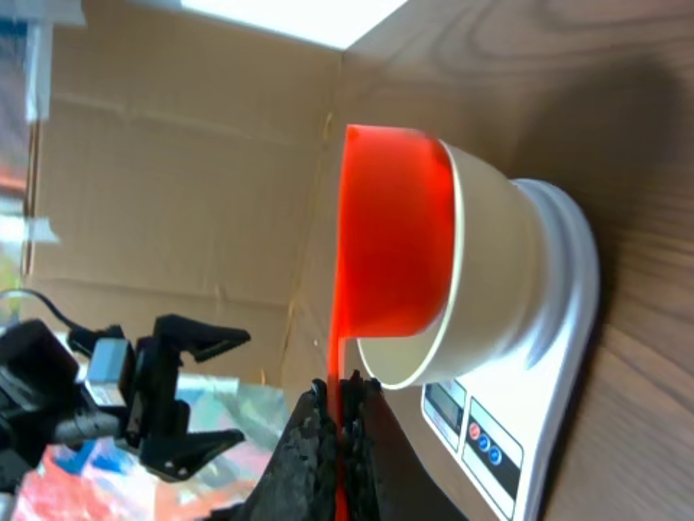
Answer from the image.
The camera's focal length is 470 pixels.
[request] Camera-to-spot at pixel column 550, row 248 range?
(A) 84.7 centimeters
(B) 48.3 centimeters
(C) 148.6 centimeters
(D) 27.5 centimeters
[reply] D
[request] Camera-to-spot at pixel column 592, row 47 range?
(A) 31.6 centimeters
(B) 16.2 centimeters
[reply] A
[request] Camera-to-spot at pixel column 13, row 77 range?
(A) 91.6 centimeters
(B) 242.0 centimeters
(C) 148.9 centimeters
(D) 393.4 centimeters
[reply] A
[request] Camera-to-spot at pixel column 540, row 141 range?
(A) 56.2 centimeters
(B) 35.5 centimeters
[reply] B
[request] Camera-to-spot at pixel column 10, row 107 range?
(A) 64.9 centimeters
(B) 92.8 centimeters
(C) 45.4 centimeters
[reply] B
[request] Camera-to-spot at pixel column 60, row 429 range?
(A) 81.0 centimeters
(B) 42.4 centimeters
[reply] B
[request] Estimate how far from the lens the spot at pixel column 112, row 271 is.
(A) 104.4 centimeters
(B) 53.7 centimeters
[reply] A
